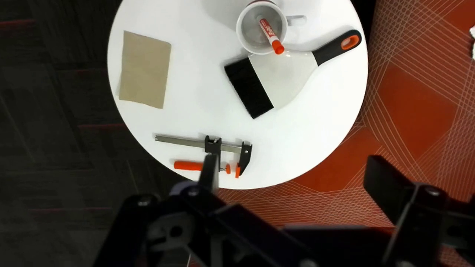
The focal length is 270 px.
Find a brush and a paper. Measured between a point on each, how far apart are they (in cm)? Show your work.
Brush: at (284, 78), depth ~ 60.5 cm
Paper: at (144, 70), depth ~ 62.3 cm
Difference in the image plane ~ 31.9 cm
Depth difference = 62.3 - 60.5 = 1.8 cm
Straight-line distance = sqrt(difference in the image plane**2 + depth difference**2) = sqrt(31.9**2 + 1.8**2) = 32.0 cm
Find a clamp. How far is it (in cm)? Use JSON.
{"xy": [212, 145], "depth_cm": 69.6}
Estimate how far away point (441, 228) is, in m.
0.09
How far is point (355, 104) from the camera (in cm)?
66.3
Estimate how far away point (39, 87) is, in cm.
137.5
